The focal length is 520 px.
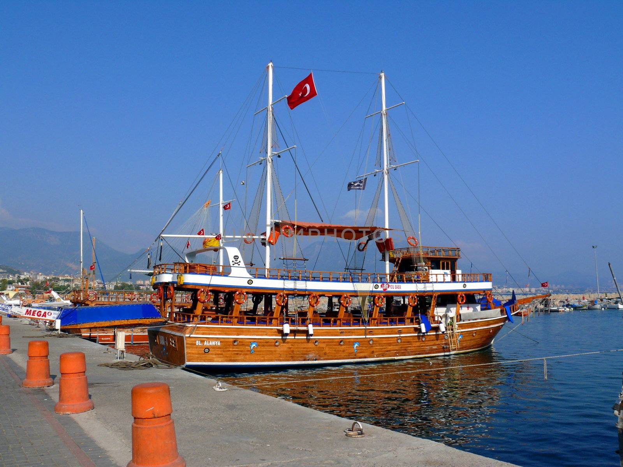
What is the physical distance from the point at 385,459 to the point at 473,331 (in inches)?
1030

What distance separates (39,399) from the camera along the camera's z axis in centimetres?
1132

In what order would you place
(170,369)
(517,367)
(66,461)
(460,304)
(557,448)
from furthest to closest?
1. (460,304)
2. (517,367)
3. (170,369)
4. (557,448)
5. (66,461)

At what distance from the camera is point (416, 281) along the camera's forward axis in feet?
99.6

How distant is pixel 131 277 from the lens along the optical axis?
1211 inches

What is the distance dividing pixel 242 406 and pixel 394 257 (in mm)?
23233

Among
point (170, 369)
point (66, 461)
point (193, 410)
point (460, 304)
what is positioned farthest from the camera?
point (460, 304)

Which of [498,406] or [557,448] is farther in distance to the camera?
[498,406]

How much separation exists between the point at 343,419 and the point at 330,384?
11724 millimetres

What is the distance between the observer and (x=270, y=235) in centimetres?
2805

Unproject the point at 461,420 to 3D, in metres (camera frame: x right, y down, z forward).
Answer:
(4.66, 5.81, 16.05)

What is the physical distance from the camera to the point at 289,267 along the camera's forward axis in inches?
1086

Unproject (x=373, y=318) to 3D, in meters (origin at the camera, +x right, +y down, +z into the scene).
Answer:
(3.35, 4.64, 28.11)

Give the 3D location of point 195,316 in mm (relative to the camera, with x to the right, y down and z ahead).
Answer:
(-5323, 3825, 23734)

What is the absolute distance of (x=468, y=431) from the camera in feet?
48.9

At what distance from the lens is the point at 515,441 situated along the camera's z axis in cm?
1415

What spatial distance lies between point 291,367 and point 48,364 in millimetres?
13929

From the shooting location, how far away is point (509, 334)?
52.5 m

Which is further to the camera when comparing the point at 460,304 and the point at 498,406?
the point at 460,304

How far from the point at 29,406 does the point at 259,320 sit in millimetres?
19044

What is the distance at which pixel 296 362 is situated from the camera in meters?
25.3

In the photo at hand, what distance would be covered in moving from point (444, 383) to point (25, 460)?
18.3 meters
